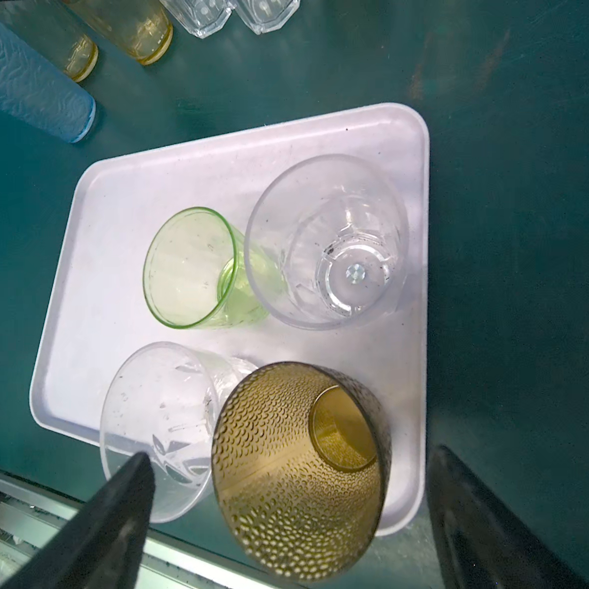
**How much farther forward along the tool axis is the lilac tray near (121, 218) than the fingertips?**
294 millimetres

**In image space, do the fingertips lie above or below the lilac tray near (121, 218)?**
below

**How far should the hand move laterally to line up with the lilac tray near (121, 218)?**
172 millimetres to the left

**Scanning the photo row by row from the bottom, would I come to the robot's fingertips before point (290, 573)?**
no

